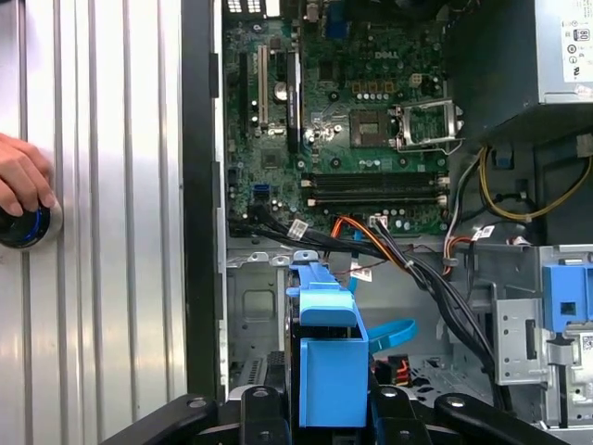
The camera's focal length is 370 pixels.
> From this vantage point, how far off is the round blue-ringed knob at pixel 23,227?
The camera is 0.378m from the round blue-ringed knob at pixel 23,227.
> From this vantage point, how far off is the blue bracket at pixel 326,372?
The camera is 0.111m from the blue bracket at pixel 326,372.
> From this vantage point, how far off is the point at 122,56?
The camera is 0.421m from the point at 122,56.
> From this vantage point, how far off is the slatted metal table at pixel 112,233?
The camera is 0.417m from the slatted metal table at pixel 112,233.
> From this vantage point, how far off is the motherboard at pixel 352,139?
The camera is 0.406m from the motherboard at pixel 352,139.
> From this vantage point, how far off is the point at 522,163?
The camera is 0.421m from the point at 522,163.
